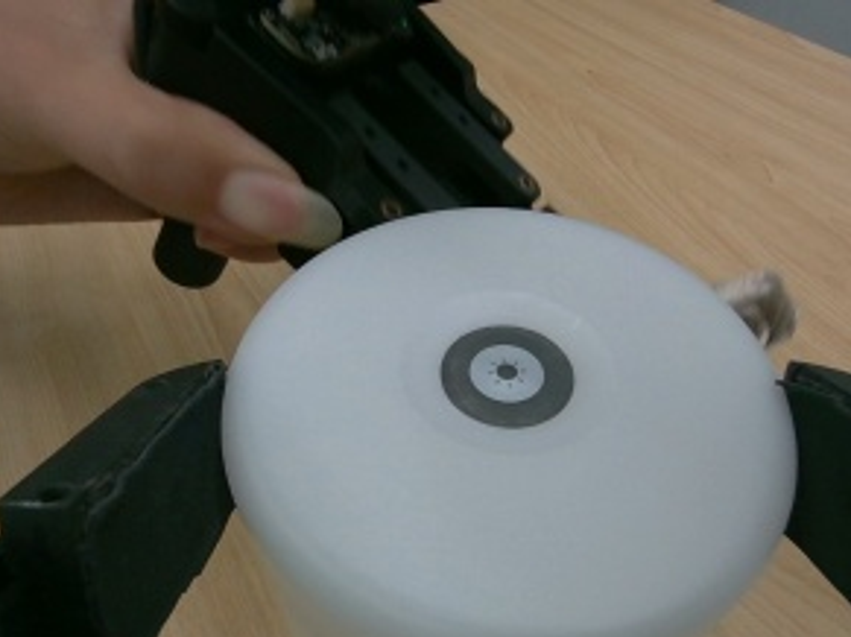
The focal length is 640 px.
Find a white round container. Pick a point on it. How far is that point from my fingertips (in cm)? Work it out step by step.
Where the fingertips would meet: pixel (496, 387), depth ≈ 11.2 cm
White round container: pixel (510, 445), depth ≈ 7.6 cm
Forward = object depth - fingertip depth = 7.6 - 11.2 = -3.6 cm
Right of the fingertips ≈ -0.1 cm
Down from the fingertips ≈ 0.5 cm
Distance = √(forward² + right² + down²) = √((-3.6)² + (-0.1)² + 0.5²) = 3.6 cm
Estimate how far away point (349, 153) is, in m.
0.129
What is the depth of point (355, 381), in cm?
8.2
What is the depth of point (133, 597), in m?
0.066
